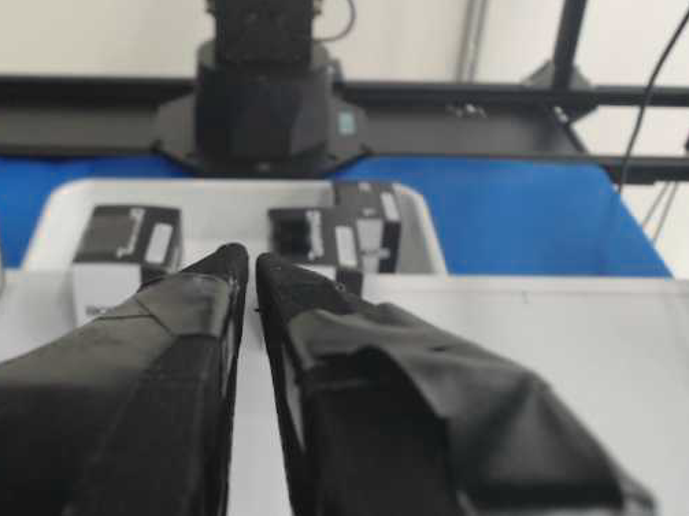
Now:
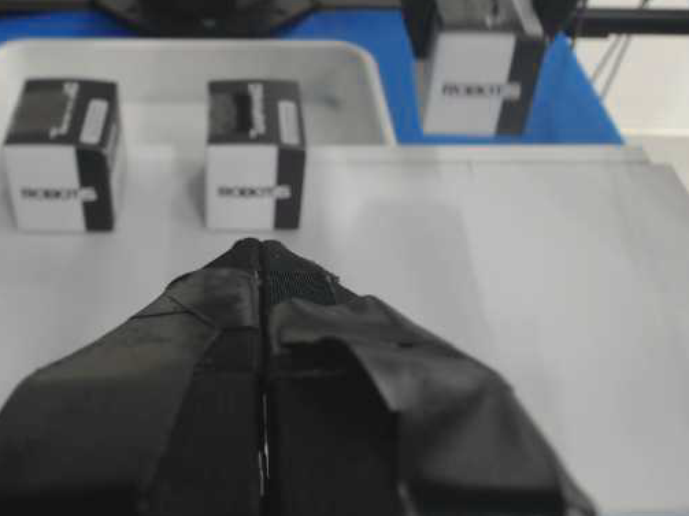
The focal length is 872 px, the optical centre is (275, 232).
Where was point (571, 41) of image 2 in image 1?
[618, 188]
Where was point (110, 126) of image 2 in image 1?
[173, 249]
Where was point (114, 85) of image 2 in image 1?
[178, 212]
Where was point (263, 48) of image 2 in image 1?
[317, 189]
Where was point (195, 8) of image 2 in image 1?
[251, 154]
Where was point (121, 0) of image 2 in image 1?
[181, 147]
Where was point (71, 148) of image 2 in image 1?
[137, 267]
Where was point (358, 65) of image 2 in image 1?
[410, 205]
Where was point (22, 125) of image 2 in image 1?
[90, 245]
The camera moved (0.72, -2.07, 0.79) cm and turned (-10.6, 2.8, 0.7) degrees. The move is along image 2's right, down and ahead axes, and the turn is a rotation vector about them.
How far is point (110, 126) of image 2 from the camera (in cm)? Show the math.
Match in image 1: (173, 249)
Lens distortion: small
Without the rotation = (173, 249) rotated by (10.6, -2.8, -0.7) degrees = (127, 87)
Parallax in y = 87 - 126 = -39 px
Pixels from centre = 87 - 232 = -145 px
Depth = (focal length × move down - pixels from centre × move ahead) / parallax = (872 × (-2.07) - (-145) × 0.79) / (-39) = (-1805.04 - (-114.55)) / (-39) = -1690.49 / (-39) = 43.3 cm
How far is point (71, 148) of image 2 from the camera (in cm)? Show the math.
Match in image 1: (137, 267)
Lens distortion: small
Without the rotation = (137, 267) rotated by (10.6, -2.8, -0.7) degrees = (91, 106)
Parallax in y = 106 - 148 = -42 px
Pixels from centre = 106 - 232 = -126 px
Depth = (focal length × move down - pixels from centre × move ahead) / parallax = (872 × (-2.07) - (-126) × 0.79) / (-42) = (-1805.04 - (-99.54)) / (-42) = -1705.5 / (-42) = 40.6 cm
